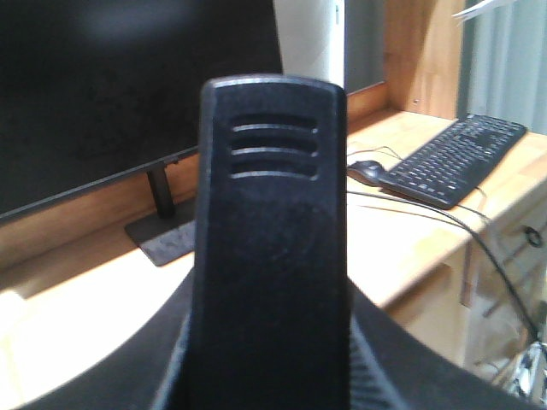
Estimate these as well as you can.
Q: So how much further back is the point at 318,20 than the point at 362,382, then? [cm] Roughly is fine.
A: 154
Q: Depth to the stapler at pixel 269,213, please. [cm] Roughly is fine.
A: 9
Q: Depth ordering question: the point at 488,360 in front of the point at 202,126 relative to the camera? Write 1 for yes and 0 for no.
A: 0
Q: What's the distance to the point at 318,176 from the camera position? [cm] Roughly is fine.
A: 9
